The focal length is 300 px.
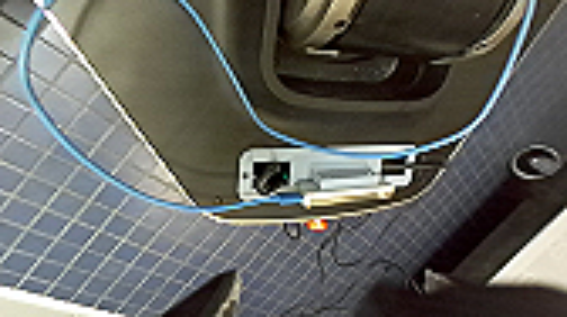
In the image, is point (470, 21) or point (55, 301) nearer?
point (470, 21)

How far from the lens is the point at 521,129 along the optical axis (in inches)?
39.01

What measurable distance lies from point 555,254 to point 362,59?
0.99 m

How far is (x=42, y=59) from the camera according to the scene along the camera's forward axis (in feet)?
1.45

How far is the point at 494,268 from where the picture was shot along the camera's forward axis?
0.88 meters

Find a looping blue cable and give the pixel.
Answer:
[102,177]

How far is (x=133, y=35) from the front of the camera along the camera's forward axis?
210mm

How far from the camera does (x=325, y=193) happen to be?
0.29m

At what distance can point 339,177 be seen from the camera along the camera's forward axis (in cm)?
29.7

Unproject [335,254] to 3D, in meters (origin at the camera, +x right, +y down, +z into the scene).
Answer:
(0.169, 0.262, 0.902)

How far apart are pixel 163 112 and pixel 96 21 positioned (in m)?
0.07

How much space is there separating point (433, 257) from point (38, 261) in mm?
1186

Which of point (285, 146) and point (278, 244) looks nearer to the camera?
point (285, 146)

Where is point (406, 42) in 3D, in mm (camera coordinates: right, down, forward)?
(94, -92, 221)

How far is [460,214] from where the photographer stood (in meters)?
1.07

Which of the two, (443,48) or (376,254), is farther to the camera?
(376,254)

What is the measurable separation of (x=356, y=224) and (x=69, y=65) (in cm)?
75.8

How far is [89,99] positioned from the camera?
1.601 feet
